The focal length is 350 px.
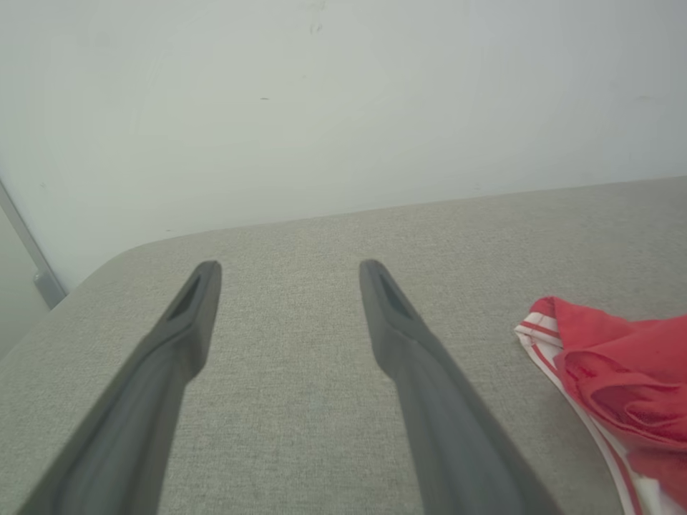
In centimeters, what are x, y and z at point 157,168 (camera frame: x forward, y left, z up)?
(67.1, 37.9, 18.3)

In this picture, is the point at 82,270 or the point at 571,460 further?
the point at 82,270

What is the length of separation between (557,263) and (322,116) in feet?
1.496

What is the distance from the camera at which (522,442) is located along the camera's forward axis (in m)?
0.210

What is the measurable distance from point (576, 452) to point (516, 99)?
0.596 m

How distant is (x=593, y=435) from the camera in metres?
0.209

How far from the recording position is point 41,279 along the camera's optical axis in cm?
75.3

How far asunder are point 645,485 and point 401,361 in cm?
20.1

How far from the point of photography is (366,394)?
0.797 ft

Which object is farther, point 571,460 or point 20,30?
point 20,30

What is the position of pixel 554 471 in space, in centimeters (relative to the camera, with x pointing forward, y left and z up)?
(19.7, -11.3, -11.5)

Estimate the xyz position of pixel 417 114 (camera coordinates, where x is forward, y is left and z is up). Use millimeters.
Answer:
(633, -132, 257)

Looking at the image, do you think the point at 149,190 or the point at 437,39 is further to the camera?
the point at 149,190

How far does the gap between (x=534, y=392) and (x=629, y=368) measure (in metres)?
0.058

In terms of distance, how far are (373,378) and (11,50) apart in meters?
0.838

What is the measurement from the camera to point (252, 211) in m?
0.721

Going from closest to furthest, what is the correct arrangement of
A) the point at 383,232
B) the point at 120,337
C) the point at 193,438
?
the point at 193,438
the point at 120,337
the point at 383,232

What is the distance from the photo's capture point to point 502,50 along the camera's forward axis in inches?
23.10

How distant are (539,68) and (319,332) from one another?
603 mm

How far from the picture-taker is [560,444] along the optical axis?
20.8 centimetres

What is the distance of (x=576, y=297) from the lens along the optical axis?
0.297 m

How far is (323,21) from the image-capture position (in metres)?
0.553

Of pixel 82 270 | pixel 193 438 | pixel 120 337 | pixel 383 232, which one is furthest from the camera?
pixel 82 270
